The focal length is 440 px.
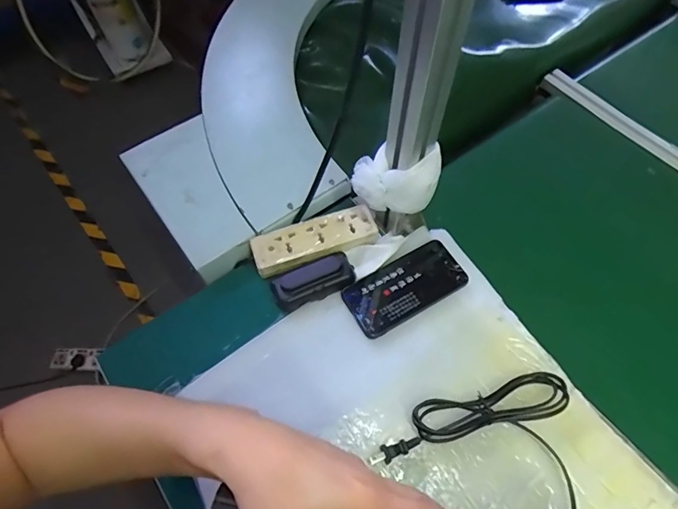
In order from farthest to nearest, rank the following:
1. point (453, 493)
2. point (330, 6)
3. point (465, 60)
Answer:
point (330, 6) → point (465, 60) → point (453, 493)

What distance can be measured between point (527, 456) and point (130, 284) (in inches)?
59.10

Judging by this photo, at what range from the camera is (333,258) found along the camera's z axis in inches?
22.43

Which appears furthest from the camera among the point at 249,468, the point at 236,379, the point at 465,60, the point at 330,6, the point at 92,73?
the point at 92,73

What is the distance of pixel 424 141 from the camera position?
0.46 metres

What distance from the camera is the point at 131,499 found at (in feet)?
2.27

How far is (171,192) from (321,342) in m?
0.33

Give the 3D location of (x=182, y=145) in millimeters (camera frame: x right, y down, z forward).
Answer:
(-239, -166, 663)

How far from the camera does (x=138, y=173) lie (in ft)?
2.12

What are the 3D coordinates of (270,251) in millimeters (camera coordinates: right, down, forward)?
(-91, -4, 579)

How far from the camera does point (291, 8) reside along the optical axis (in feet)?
3.05

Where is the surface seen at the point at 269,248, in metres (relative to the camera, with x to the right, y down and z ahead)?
(-0.092, -0.008, 0.580)

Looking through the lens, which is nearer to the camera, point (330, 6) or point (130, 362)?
point (130, 362)

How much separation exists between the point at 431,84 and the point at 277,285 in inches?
12.10

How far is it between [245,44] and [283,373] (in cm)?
64.0

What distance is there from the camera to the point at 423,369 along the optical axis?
0.52 meters

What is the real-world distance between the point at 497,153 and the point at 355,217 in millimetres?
283

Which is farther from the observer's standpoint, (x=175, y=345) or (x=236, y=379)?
(x=175, y=345)

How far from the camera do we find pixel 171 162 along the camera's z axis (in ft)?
2.17

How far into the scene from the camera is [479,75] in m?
0.81

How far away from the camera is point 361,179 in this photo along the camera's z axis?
1.699 feet

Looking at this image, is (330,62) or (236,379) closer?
(236,379)

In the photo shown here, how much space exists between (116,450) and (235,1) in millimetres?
816
